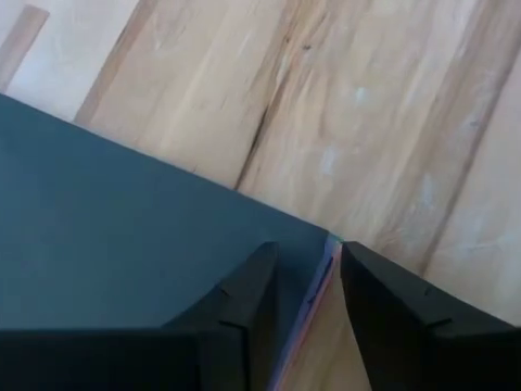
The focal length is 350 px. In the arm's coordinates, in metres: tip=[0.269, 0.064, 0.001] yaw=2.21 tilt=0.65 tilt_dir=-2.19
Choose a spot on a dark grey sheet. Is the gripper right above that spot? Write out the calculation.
Dark grey sheet: at (89, 238)
Spot straight below the gripper: (316, 260)
Error right in the picture ≈ -0.084 m
Error up in the picture ≈ 0.010 m
Picture right, in the arm's axes = (cos(yaw), sin(yaw)) = (cos(2.21), sin(2.21)) = (-0.597, 0.803)
Picture up, in the arm's axes = (-sin(yaw), cos(yaw)) = (-0.803, -0.597)
Move = error right × picture right + error up × picture up = -0.084 × (-0.597, 0.803) + 0.010 × (-0.803, -0.597) = (0.042, -0.073) m
Target = tip + move = (0.269, 0.064) + (0.042, -0.073) = (0.311, -0.009) m
Distance to move = √(0.042² + (-0.073)²) = 0.084 m
Lined up (within 0.02 m)? 0.084 ≥ 0.02, so no
